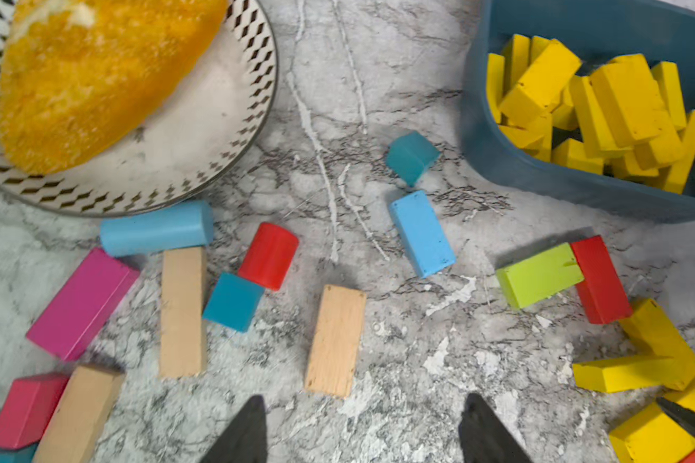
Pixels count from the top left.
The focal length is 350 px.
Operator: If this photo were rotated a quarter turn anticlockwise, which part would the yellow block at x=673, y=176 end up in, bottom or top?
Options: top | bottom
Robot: top
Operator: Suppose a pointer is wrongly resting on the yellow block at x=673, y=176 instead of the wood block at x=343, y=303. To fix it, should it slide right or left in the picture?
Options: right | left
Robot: left
